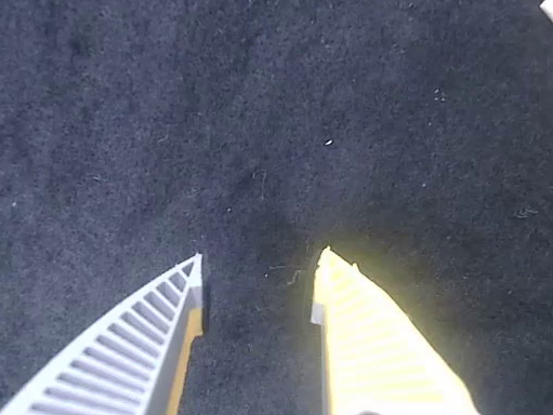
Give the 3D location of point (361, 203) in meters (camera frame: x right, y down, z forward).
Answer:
(0.026, -0.001, 0.150)

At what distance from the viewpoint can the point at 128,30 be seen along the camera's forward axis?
0.142 m

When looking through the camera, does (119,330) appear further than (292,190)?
No

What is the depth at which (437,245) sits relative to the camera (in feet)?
0.500

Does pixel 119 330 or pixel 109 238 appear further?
pixel 109 238

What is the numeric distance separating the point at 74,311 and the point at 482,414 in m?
0.131

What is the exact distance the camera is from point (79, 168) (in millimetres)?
146

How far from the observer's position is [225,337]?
153 millimetres

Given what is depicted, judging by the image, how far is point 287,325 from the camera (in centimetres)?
15.4

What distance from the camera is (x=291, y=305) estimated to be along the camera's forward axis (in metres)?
0.153

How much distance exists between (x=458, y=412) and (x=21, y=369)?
0.432 feet

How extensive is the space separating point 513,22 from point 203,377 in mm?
141

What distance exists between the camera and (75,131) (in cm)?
14.5

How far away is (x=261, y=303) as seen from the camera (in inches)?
6.01

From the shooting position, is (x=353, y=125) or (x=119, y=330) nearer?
(x=119, y=330)

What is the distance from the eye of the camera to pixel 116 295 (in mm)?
151

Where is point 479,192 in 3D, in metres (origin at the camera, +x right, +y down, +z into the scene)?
(0.061, -0.004, 0.151)

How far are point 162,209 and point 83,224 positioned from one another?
24mm

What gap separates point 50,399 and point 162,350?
21mm

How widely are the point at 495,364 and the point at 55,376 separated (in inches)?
5.11

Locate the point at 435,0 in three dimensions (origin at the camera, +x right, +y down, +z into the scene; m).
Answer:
(0.046, -0.060, 0.144)
